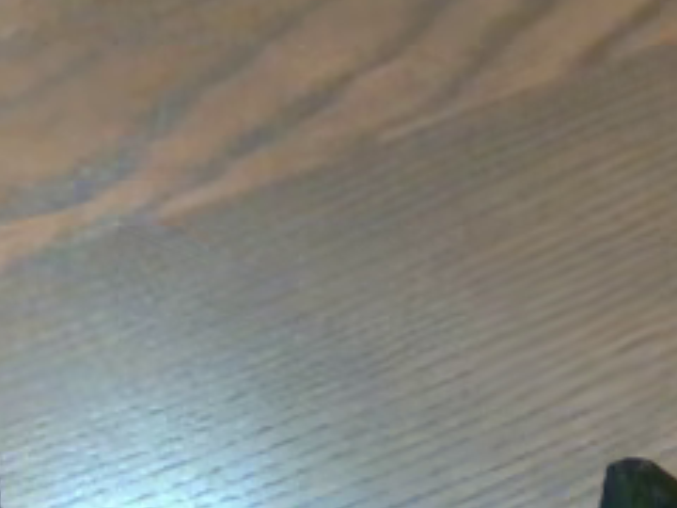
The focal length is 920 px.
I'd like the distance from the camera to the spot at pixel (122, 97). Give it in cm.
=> 28.6 centimeters
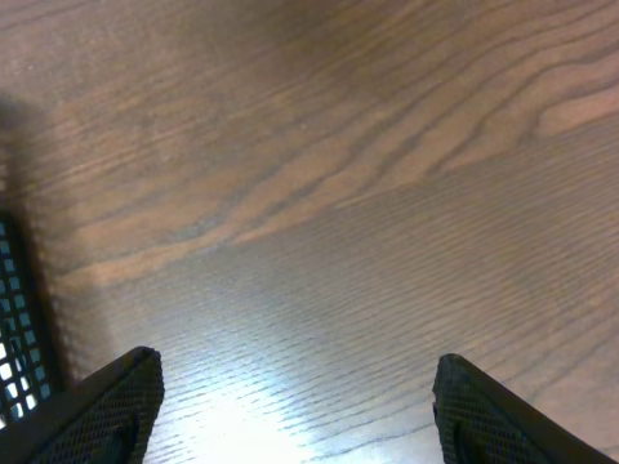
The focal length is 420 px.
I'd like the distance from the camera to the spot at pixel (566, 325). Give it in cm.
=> 29.6 centimeters
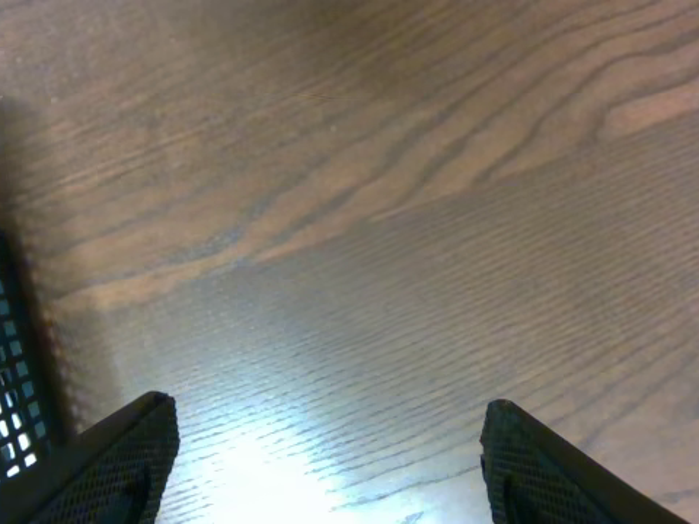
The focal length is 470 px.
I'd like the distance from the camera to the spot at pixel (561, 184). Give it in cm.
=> 29.0 centimeters
